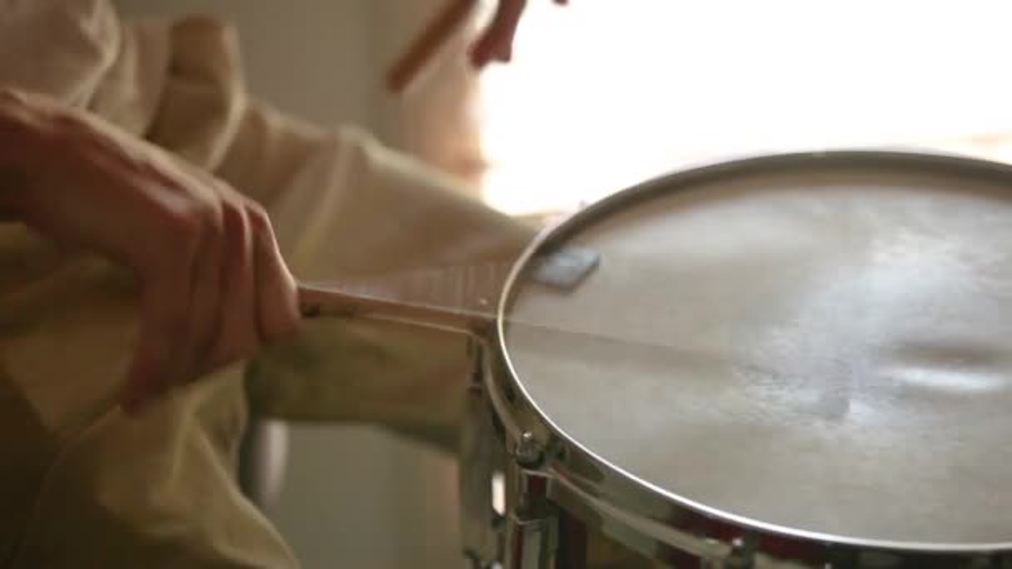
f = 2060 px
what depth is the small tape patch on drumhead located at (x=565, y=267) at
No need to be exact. 1.06 metres, roughly.
